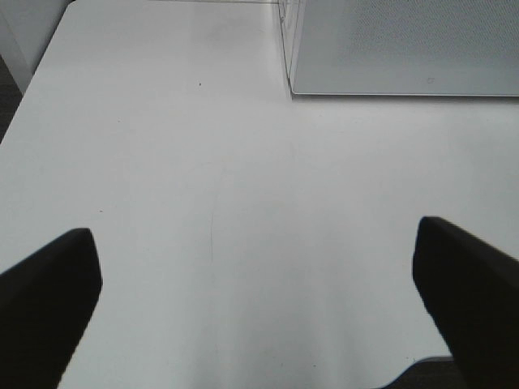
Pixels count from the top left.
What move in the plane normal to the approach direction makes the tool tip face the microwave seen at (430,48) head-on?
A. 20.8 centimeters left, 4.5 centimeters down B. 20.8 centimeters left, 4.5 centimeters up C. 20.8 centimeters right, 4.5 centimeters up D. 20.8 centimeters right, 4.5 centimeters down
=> C.
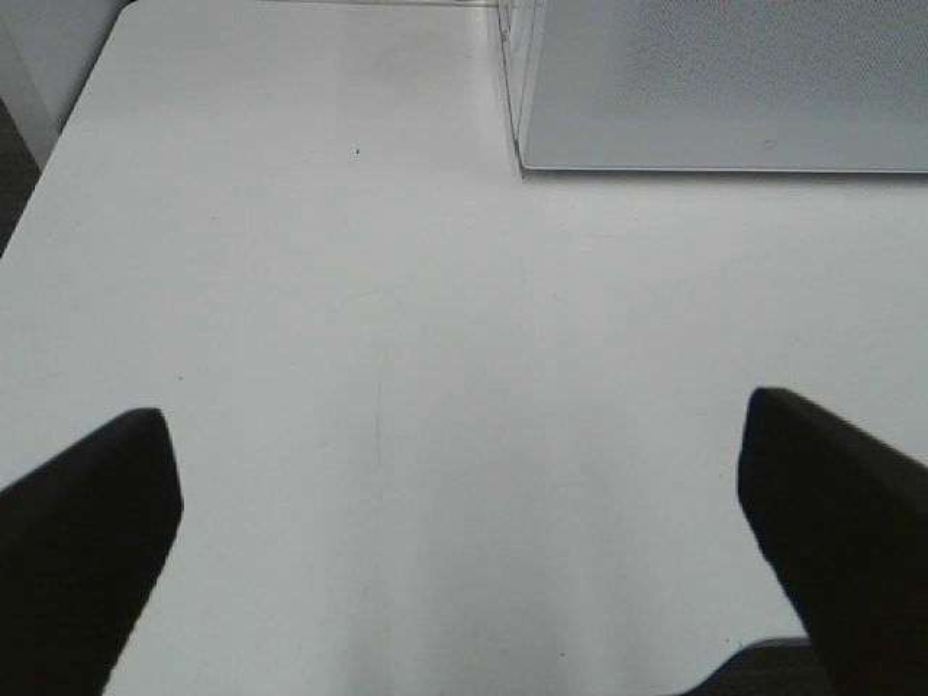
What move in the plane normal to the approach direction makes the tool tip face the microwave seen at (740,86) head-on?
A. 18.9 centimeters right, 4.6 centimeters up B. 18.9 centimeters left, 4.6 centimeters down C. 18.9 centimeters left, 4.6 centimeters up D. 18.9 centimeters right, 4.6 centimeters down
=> A.
